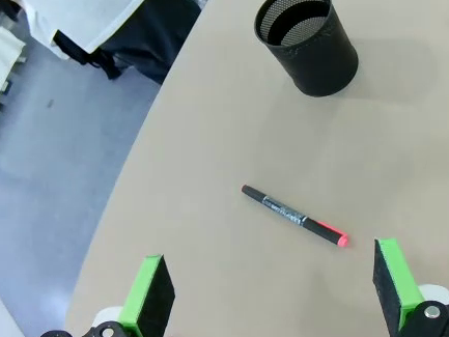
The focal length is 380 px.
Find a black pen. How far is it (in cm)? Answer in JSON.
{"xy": [320, 228], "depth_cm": 36.2}
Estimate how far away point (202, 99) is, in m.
0.51
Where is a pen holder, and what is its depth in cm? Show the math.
Position in the image: (298, 23)
Edge pixels: (276, 57), (341, 24)
Apparent span = √((341 − 276)² + (57 − 24)²) = 73 px
Physical span ≈ 7.3 cm
Depth = focal length × physical span / apparent span = 380 × 7.3 / 73 = 38.0 cm
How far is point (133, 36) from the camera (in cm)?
89.5
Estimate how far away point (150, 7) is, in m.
0.85
